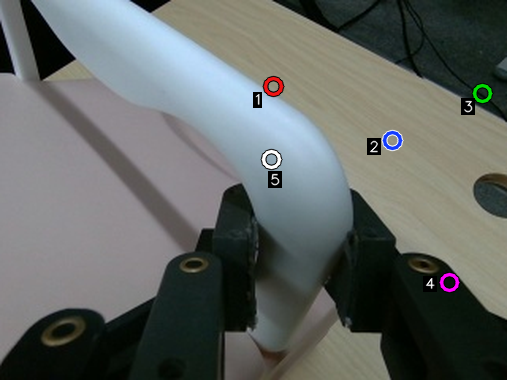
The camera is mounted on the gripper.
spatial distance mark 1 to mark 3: 42.1 in
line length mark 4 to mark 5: 1.7 in
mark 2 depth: 14.7 in
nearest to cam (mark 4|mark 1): mark 4
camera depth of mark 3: 45.8 in
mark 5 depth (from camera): 3.0 in
